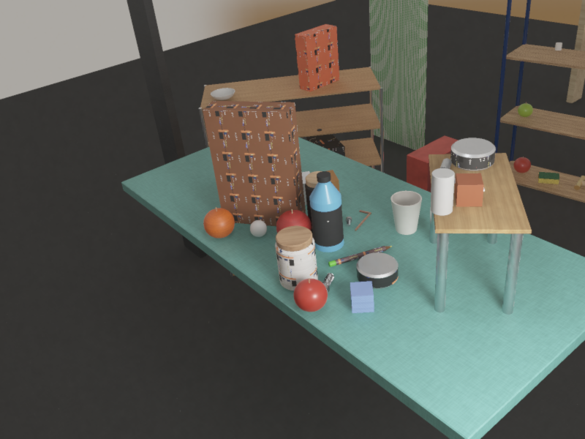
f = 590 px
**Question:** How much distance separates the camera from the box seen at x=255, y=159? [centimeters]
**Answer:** 135

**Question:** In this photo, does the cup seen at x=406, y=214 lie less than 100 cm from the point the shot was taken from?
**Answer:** No.

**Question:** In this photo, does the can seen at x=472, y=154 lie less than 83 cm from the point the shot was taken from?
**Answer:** No.

